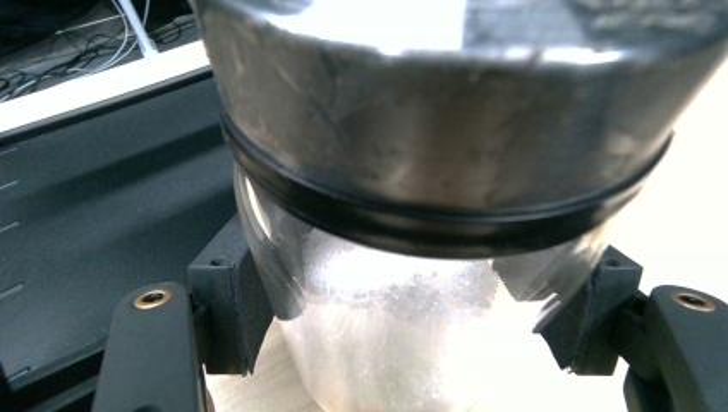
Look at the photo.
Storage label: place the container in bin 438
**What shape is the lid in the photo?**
Round, like a short cylinder

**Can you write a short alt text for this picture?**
Close-up of a clear container with a shiny metallic lid between two black gripper fingers.

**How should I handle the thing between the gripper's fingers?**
Hold it firmly but gently around its sides and keep it upright, so nothing inside spills.

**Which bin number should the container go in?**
Bin 438

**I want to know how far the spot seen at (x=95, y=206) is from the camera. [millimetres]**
213

